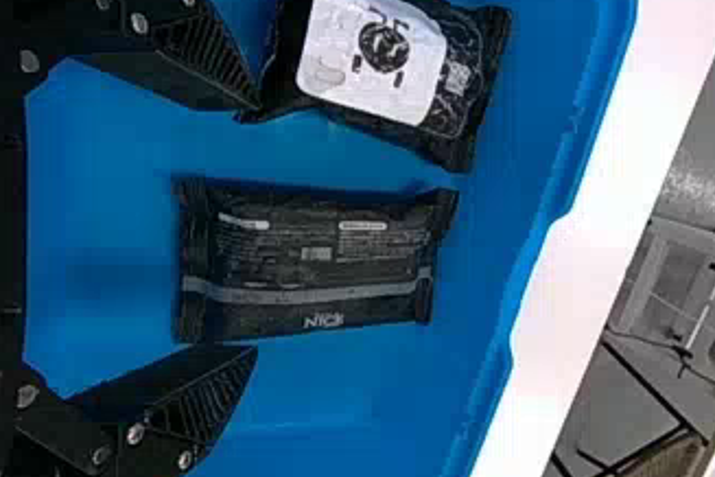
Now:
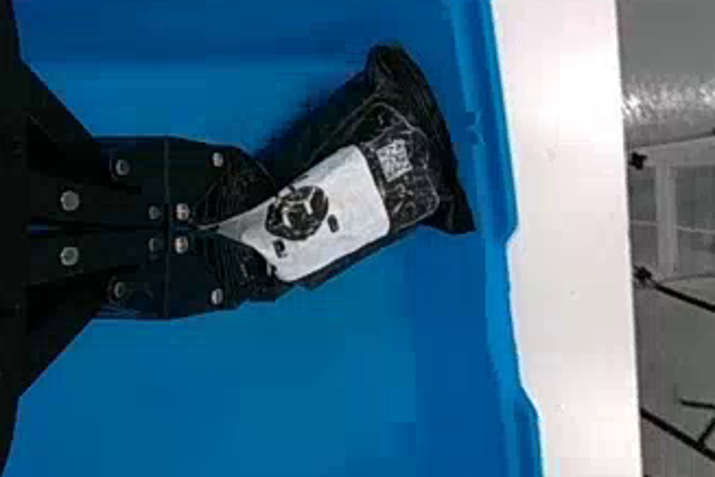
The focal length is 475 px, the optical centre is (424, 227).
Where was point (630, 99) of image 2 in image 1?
hidden
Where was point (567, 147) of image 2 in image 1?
[614, 174]
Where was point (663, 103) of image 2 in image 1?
[683, 185]
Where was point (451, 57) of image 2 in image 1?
[582, 55]
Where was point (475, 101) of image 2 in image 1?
[584, 100]
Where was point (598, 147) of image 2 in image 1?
[637, 186]
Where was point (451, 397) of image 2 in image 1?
[443, 328]
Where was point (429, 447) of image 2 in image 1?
[401, 364]
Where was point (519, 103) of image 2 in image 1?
hidden
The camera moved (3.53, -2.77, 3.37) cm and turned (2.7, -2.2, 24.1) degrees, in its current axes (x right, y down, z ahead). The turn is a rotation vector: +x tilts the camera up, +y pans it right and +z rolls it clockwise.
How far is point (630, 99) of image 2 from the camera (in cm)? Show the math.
Same point in image 1: hidden, so can't triangulate
Depth ≈ 160.3 cm
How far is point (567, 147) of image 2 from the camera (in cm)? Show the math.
Same point in image 1: (614, 174)
Lens distortion: small
Without the rotation = (614, 174) rotated by (-2.7, 2.2, -24.1) degrees = (599, 118)
Disparity in x = 599 − 567 = 32 px
Pixels from centre = 599 − 424 = 175 px
Depth = (focal length × move right − pixels from centre × move ahead) ÷ disparity = (475 × 3.53 − 175 × 3.37) ÷ 32 = (1676.75 − 589.75) ÷ 32 = 1087 ÷ 32 = 34.0 cm
